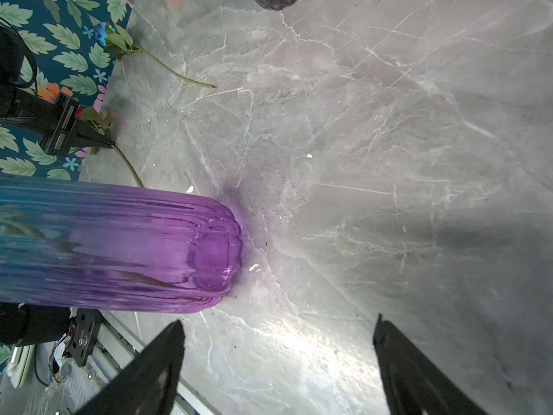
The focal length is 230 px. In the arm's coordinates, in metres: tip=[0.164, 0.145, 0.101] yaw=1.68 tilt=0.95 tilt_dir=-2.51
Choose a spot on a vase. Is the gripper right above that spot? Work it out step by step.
Vase: pixel (139, 255)
Where the gripper would land: (348, 313)
Offset right in the image ≈ -0.122 m
Offset up in the image ≈ 0.036 m
Image right, in the arm's axes = (cos(yaw), sin(yaw)) = (cos(1.68), sin(1.68)) = (-0.109, 0.994)
Image up, in the arm's axes = (-sin(yaw), cos(yaw)) = (-0.994, -0.109)
Move = offset right × image right + offset up × image up = -0.122 × (-0.109, 0.994) + 0.036 × (-0.994, -0.109) = (-0.022, -0.125) m
Goal = tip + move = (0.164, 0.145) + (-0.022, -0.125) = (0.142, 0.020) m
Distance to move = √((-0.022)² + (-0.125)²) = 0.127 m
Lined up (within 0.02 m)? 0.127 ≥ 0.02, so no
